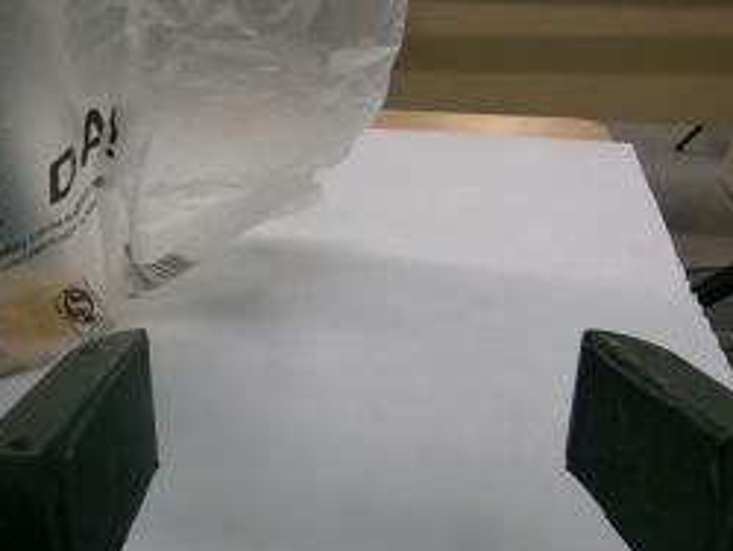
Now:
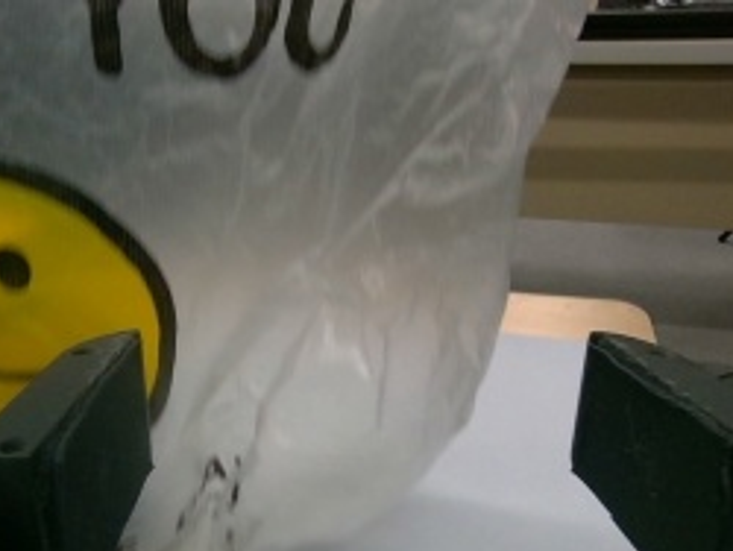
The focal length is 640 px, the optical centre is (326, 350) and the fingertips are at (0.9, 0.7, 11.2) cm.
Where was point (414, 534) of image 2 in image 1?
[341, 286]
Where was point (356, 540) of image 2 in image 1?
[273, 290]
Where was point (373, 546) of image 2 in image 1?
[293, 295]
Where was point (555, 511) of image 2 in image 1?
[504, 265]
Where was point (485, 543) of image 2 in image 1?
[423, 291]
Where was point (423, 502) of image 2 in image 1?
[354, 260]
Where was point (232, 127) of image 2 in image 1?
out of view
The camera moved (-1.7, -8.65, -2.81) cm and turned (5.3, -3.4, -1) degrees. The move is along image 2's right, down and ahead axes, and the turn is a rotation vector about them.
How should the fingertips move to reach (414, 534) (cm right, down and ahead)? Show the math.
Same point in image 1: (341, 286)
Lens distortion: small
With the camera's turn undone = (341, 286) rotated by (-5.3, 3.4, 1) degrees = (380, 346)
Disparity in y = 346 - 534 = -188 px
Pixels from centre = 346 - 350 = -4 px
Depth = (focal length × move down - pixels from centre × move ahead) / disparity = (640 × (-8.65) - (-4) × (-2.81)) / (-188) = (-5536 - 11.24) / (-188) = -5547.24 / (-188) = 29.5 cm
Right of the camera = (x - centre x) × depth / focal length = (414 - 326) × 29.5 / 640 = 4.1 cm
Down from the camera = (y - centre y) × depth / focal length = (534 - 350) × 29.5 / 640 = 8.5 cm
Offset = (right, down, depth) - fingertips = (4.1, 8.5, 29.5) - (0.9, 0.7, 11.2) = (3.2, 7.8, 18.3) cm
Between the fingers? no
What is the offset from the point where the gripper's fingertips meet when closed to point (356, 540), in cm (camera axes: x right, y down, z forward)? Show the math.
Same point in image 1: (273, 290)
Lens distortion: small
With the camera's turn undone = (273, 290) rotated by (-5.3, 3.4, 1) degrees = (312, 349)
Disparity in y = 349 - 540 = -191 px
Pixels from centre = 349 - 350 = -1 px
Depth = (focal length × move down - pixels from centre × move ahead) / disparity = (640 × (-8.65) - (-1) × (-2.81)) / (-191) = (-5536 - 2.81) / (-191) = -5538.81 / (-191) = 29.0 cm
Right of the camera = (x - centre x) × depth / focal length = (356 - 326) × 29.0 / 640 = 1.4 cm
Down from the camera = (y - centre y) × depth / focal length = (540 - 350) × 29.0 / 640 = 8.6 cm
Offset = (right, down, depth) - fingertips = (1.4, 8.6, 29.0) - (0.9, 0.7, 11.2) = (0.5, 7.9, 17.8) cm
Between the fingers? no
